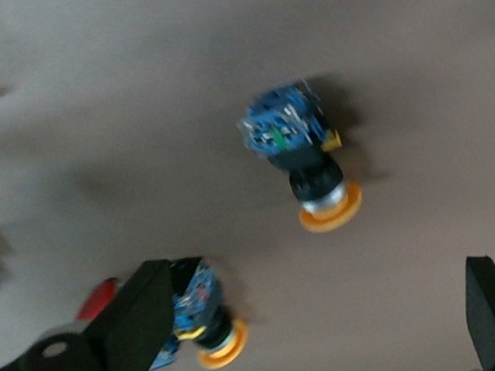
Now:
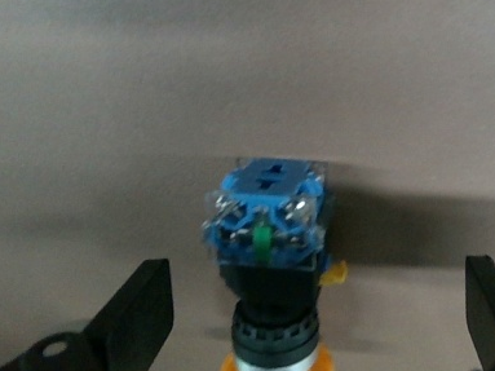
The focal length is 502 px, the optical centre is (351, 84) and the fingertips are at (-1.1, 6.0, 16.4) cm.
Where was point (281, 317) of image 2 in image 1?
[310, 172]
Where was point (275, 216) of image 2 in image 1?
[277, 122]
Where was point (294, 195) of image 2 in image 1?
[283, 108]
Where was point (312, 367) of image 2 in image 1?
[346, 192]
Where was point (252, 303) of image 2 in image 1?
[292, 170]
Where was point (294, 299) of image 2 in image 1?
[313, 161]
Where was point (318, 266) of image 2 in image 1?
[315, 142]
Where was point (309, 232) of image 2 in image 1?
[298, 125]
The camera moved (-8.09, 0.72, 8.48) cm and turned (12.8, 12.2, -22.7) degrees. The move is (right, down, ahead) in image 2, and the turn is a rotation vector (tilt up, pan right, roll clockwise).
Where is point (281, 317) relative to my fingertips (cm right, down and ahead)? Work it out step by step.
Same point in image 1: (310, 172)
Lens distortion: small
Corrected for the turn = (310, 172) rotated by (-12.8, -12.2, 22.7) degrees = (136, 251)
Shift in x = 136 - 281 = -145 px
Pixels from centre = 136 - 351 = -215 px
Depth = (focal length * move right - pixels from centre * move ahead) / shift = (502 * (-8.09) - (-215) * 8.48) / (-145) = (-4061.18 - (-1823.2)) / (-145) = -2237.98 / (-145) = 15.4 cm
Right of the camera = (x - centre x) * depth / focal length = (281 - 351) * 15.4 / 502 = -2.1 cm
Down from the camera = (y - centre y) * depth / focal length = (317 - 84) * 15.4 / 502 = 7.1 cm
Offset = (right, down, depth) - fingertips = (-2.1, 7.1, 15.4) - (-1.1, 6.0, 16.4) = (-1.0, 1.1, -1.0) cm
If I closed now, would that point be between the fingertips? maybe
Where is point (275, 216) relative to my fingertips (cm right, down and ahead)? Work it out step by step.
Same point in image 1: (277, 122)
Lens distortion: small
Corrected for the turn = (277, 122) rotated by (-12.8, -12.2, 22.7) degrees = (126, 184)
Shift in x = 126 - 275 = -149 px
Pixels from centre = 126 - 351 = -225 px
Depth = (focal length * move right - pixels from centre * move ahead) / shift = (502 * (-8.09) - (-225) * 8.48) / (-149) = (-4061.18 - (-1908)) / (-149) = -2153.18 / (-149) = 14.5 cm
Right of the camera = (x - centre x) * depth / focal length = (275 - 351) * 14.5 / 502 = -2.2 cm
Down from the camera = (y - centre y) * depth / focal length = (216 - 84) * 14.5 / 502 = 3.8 cm
Offset = (right, down, depth) - fingertips = (-2.2, 3.8, 14.5) - (-1.1, 6.0, 16.4) = (-1.1, -2.2, -1.9) cm
If I closed now, would that point be between the fingertips? no
